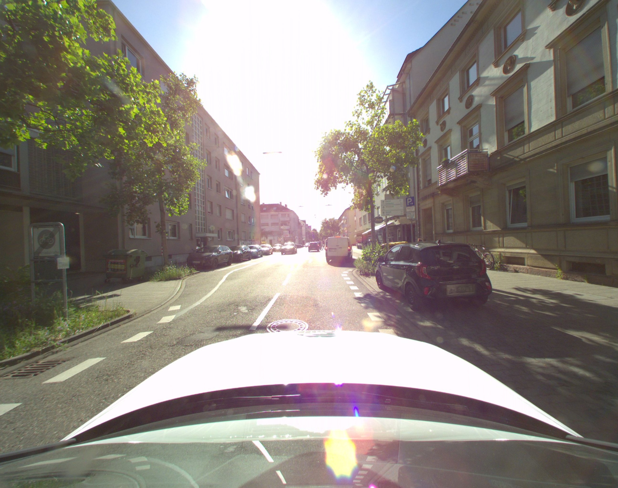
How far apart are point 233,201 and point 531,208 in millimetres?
30732

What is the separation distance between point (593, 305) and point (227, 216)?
102 feet

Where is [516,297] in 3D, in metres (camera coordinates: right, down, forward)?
(4.74, 1.28, 5.40)

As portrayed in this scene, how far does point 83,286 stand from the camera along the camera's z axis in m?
9.58

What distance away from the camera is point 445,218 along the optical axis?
13.9 metres

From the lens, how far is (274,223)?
7943cm

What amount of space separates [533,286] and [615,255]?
185 cm

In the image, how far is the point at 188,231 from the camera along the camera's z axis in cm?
2116

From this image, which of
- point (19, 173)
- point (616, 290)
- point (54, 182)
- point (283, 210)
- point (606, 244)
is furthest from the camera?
point (283, 210)

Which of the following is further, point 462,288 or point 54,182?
point 54,182

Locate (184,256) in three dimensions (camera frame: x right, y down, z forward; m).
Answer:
(-11.20, 1.17, 20.07)

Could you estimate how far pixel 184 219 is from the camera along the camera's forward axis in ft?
66.3

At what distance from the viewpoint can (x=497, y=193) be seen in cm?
955

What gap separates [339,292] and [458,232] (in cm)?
886

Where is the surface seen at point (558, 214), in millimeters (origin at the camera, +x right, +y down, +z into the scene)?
(7614, -857, 7178)

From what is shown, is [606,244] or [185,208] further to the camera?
[185,208]

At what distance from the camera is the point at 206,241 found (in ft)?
78.9

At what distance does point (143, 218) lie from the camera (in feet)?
42.4

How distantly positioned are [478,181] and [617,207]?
177 inches

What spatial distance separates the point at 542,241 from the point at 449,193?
5.16 m

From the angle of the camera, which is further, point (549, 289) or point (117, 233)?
point (117, 233)

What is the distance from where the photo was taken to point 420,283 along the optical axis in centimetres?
484

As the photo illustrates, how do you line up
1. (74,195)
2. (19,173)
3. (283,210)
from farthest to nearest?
1. (283,210)
2. (74,195)
3. (19,173)
